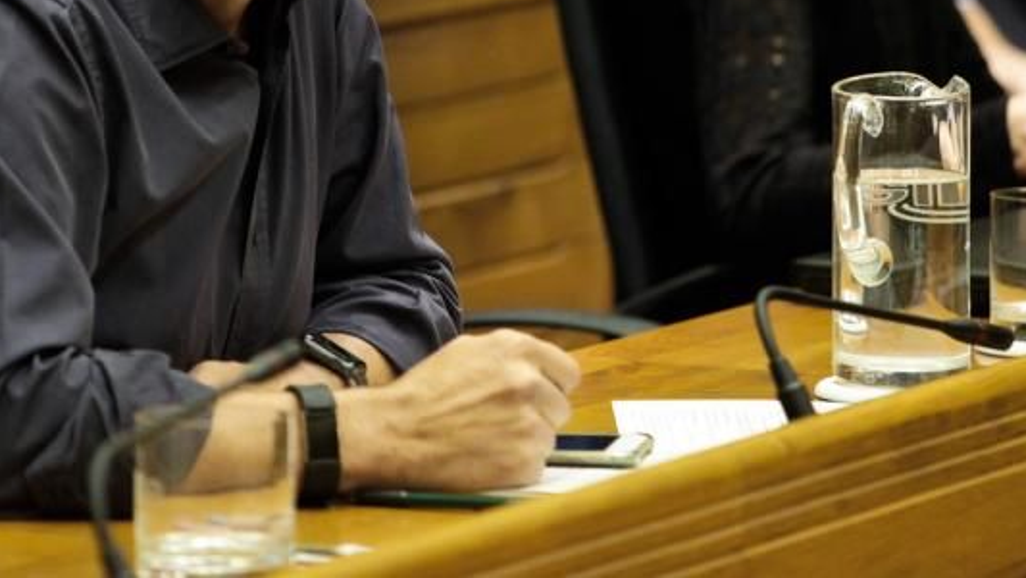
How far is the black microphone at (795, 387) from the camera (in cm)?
545.0
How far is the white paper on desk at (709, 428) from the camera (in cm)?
557.9
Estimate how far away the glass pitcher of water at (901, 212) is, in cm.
566.6
